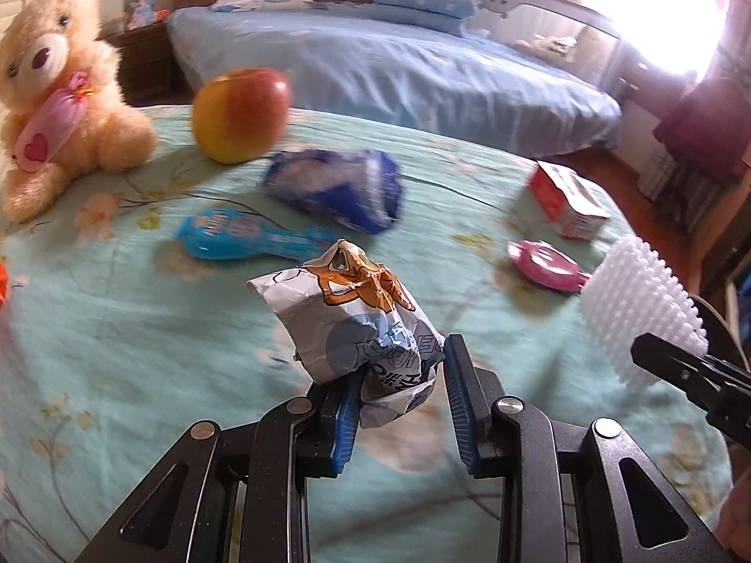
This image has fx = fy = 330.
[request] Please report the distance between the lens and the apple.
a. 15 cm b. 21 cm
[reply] b
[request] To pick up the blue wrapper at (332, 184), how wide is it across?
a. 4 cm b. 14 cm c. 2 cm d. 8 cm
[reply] a
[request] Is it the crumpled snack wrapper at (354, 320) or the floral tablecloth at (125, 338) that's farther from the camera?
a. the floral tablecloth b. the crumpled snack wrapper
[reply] a
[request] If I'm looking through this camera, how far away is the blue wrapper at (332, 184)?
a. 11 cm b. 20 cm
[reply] b
